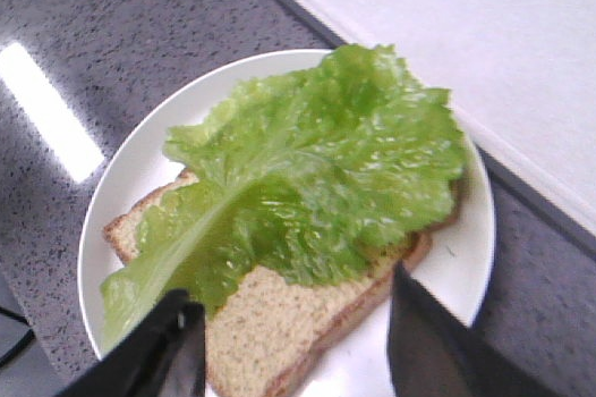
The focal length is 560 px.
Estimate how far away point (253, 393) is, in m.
0.212
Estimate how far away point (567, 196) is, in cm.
22.9
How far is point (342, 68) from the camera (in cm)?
24.4
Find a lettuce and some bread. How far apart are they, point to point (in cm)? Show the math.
Lettuce: at (322, 162), depth: about 22.1 cm
Bread: at (269, 336), depth: about 22.0 cm
Offset across the image: about 7.2 cm
Depth offset = 22.1 - 22.0 = 0.1 cm
Distance = sqrt(offset across the image^2 + depth offset^2) = sqrt(7.2^2 + 0.1^2) = 7.2 cm
